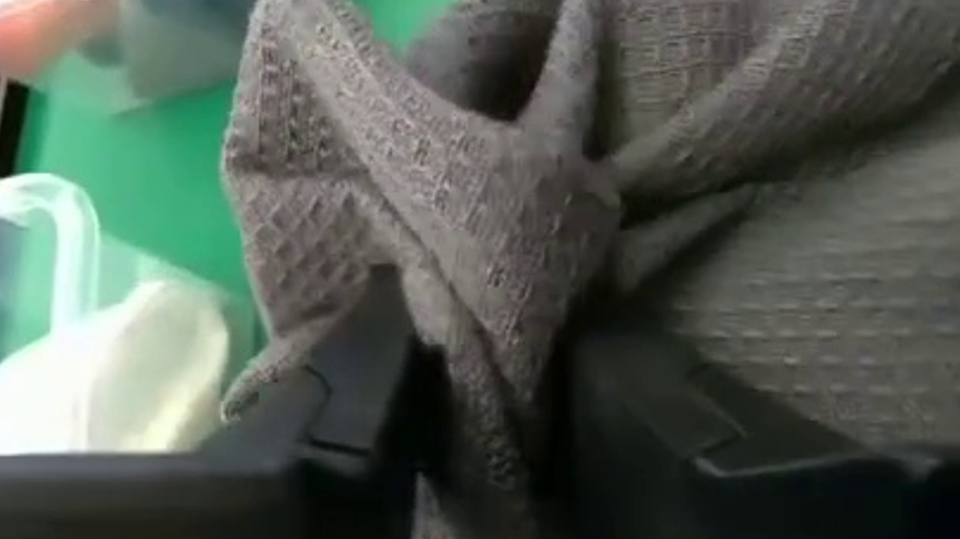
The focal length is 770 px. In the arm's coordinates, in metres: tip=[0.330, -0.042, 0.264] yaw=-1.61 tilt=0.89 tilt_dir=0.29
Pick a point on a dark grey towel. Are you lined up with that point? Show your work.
Dark grey towel: at (450, 295)
Where the gripper would land, going straight down: (469, 305)
Error right in the picture ≈ 0.005 m, after correcting for the viewing angle (in raw pixels, the point is left of the landing spot)
Error up in the picture ≈ -0.007 m
Picture right, in the arm's axes = (cos(yaw), sin(yaw)) = (cos(-1.61), sin(-1.61)) = (-0.039, -0.999)
Picture up, in the arm's axes = (-sin(yaw), cos(yaw)) = (0.999, -0.039)
Move = error right × picture right + error up × picture up = 0.005 × (-0.039, -0.999) + (-0.007) × (0.999, -0.039) = (-0.007, -0.005) m
New position = tip + move = (0.330, -0.042) + (-0.007, -0.005) = (0.323, -0.047) m
Length of the move = √((-0.007)² + (-0.005)²) = 0.009 m
Lined up (within 0.02 m)? 0.009 < 0.02, so yes
